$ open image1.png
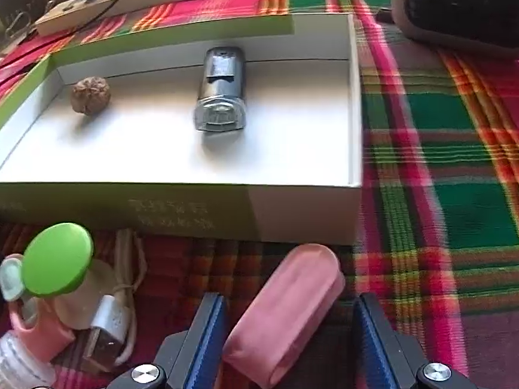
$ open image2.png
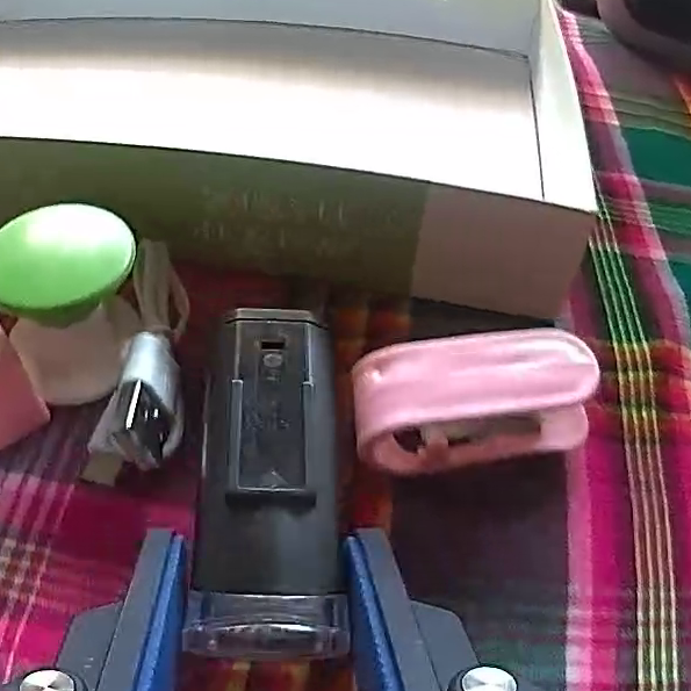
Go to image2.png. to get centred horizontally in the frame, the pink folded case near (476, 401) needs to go left.
